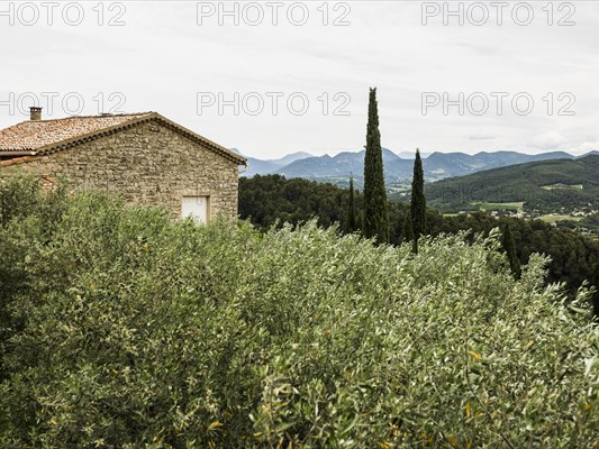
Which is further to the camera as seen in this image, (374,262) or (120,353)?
(374,262)

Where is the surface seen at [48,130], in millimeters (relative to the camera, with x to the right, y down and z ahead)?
(-10354, -3878, 22270)

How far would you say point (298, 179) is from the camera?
64.8 m

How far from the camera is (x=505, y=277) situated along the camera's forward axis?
33.2 ft

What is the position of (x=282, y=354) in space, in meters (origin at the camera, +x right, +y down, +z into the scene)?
(-0.17, 1.31, 5.41)

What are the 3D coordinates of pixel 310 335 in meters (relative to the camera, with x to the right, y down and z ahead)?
(0.12, 1.14, 5.49)

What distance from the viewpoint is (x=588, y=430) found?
3684 mm

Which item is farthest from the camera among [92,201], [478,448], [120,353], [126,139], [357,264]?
[126,139]

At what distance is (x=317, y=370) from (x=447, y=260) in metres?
6.40

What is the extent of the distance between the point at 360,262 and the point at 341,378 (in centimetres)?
436

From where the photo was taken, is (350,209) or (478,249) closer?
(478,249)

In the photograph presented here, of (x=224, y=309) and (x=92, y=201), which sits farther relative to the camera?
(x=92, y=201)

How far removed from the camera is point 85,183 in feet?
61.9

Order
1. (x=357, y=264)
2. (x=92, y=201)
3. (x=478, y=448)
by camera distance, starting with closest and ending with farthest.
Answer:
(x=478, y=448) < (x=357, y=264) < (x=92, y=201)

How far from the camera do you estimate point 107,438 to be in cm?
537

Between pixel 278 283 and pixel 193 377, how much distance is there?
6.46ft

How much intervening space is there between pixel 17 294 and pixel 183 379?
4.72m

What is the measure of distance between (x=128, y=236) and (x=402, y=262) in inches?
177

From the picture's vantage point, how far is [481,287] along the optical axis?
8951mm

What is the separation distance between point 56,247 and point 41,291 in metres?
0.69

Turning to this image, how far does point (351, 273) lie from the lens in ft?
29.5

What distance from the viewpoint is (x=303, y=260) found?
7933 mm

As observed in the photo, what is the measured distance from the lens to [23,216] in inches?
408
